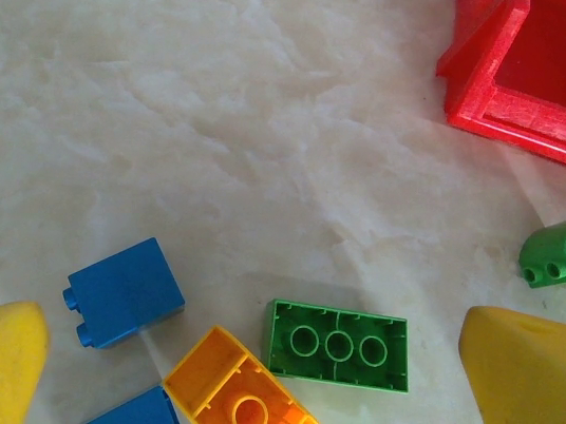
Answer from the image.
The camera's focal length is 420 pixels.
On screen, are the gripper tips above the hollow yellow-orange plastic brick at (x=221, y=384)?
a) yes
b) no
a) yes
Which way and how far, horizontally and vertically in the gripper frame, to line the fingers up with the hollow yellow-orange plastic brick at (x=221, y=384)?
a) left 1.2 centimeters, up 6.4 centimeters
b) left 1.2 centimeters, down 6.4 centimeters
b) left 1.2 centimeters, down 6.4 centimeters
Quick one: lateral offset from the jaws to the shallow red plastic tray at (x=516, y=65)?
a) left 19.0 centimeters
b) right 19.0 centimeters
b) right 19.0 centimeters
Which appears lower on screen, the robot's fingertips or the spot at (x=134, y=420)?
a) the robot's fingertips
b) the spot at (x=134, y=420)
b) the spot at (x=134, y=420)
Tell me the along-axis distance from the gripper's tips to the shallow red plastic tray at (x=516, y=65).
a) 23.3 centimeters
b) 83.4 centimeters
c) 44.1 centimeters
a) 23.3 centimeters
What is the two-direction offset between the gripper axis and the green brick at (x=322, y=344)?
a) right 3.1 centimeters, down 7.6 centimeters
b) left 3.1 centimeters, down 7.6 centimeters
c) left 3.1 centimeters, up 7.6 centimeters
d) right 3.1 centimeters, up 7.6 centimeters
a) right 3.1 centimeters, down 7.6 centimeters
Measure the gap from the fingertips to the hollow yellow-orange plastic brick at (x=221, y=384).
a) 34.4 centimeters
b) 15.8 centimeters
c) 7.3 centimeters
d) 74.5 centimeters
c) 7.3 centimeters
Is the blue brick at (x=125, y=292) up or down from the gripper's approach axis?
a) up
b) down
b) down
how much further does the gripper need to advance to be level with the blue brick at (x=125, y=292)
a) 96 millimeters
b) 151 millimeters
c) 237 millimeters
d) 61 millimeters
d) 61 millimeters
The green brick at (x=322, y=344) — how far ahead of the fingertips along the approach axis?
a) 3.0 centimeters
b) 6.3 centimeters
b) 6.3 centimeters
